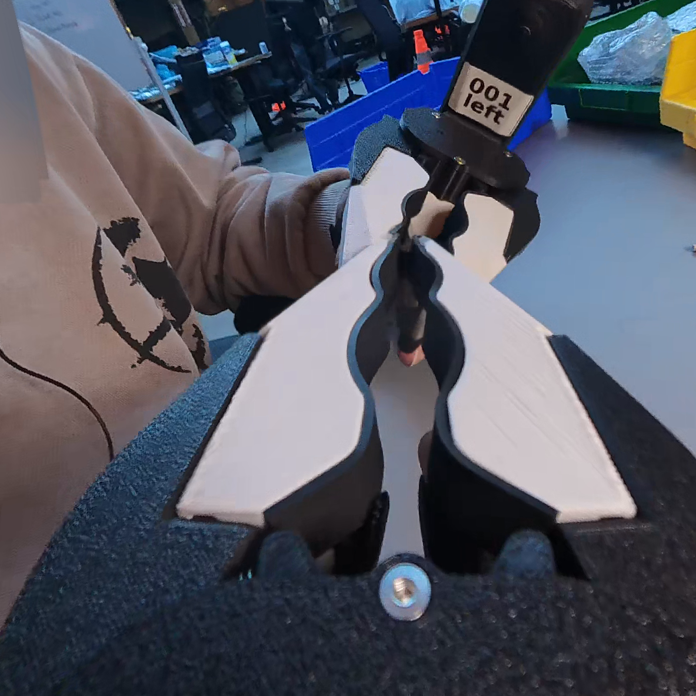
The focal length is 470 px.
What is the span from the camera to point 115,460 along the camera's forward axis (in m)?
0.08

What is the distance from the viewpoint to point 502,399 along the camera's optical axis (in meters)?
0.08

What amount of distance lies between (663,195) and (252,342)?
408mm

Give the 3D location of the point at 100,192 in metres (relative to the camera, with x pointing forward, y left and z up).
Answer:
(0.310, 0.153, 0.100)

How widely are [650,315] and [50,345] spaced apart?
323mm

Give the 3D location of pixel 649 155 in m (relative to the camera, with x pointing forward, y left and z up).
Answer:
(0.421, -0.304, 0.194)

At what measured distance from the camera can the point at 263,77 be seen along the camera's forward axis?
4.54m

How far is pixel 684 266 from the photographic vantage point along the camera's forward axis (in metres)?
0.29

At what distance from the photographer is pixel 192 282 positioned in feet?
1.37

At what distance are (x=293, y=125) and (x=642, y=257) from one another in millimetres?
5048

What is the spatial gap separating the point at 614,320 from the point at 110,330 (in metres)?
0.29

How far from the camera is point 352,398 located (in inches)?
3.27

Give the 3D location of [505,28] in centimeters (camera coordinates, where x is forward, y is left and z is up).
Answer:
(18.9, -7.1, 14.4)

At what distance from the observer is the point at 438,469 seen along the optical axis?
0.08m

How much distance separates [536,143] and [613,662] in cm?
62.3

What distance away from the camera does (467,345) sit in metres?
0.09

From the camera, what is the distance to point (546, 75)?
7.82 inches
